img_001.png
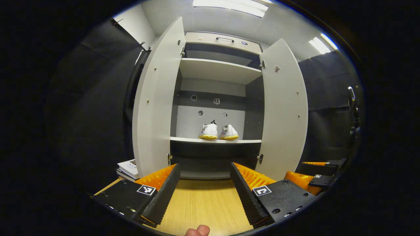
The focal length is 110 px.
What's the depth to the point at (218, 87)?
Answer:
686 millimeters
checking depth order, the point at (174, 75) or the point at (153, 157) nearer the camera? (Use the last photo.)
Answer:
the point at (153, 157)
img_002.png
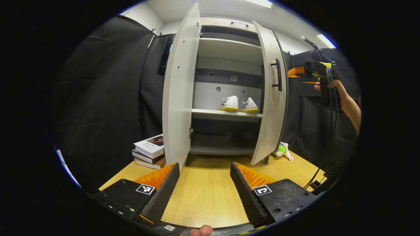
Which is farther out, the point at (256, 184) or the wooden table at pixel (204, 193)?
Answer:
the wooden table at pixel (204, 193)
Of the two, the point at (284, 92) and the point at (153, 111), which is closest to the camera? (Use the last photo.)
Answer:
the point at (284, 92)
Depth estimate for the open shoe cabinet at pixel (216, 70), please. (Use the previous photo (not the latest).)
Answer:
546 millimeters
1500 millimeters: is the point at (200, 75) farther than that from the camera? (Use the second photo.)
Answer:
no
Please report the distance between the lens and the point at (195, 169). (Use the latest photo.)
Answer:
477 millimeters
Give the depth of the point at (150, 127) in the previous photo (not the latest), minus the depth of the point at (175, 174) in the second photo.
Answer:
115 millimeters
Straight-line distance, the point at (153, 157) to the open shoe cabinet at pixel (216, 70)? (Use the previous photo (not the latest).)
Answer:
570 millimeters
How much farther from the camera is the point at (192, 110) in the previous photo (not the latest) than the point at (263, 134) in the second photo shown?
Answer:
368 millimeters
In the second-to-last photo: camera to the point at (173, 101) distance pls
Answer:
487 millimeters
